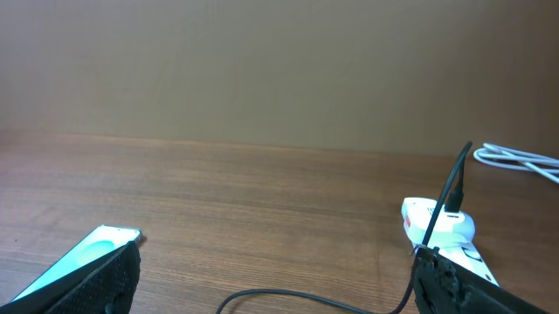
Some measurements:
Q1. How much do the fingers need to go left or right to get in line with the phone?
A1. 217 millimeters to the left

Q2. Tell me how much farther the gripper must advance to line up with the phone.
A2. 210 millimeters

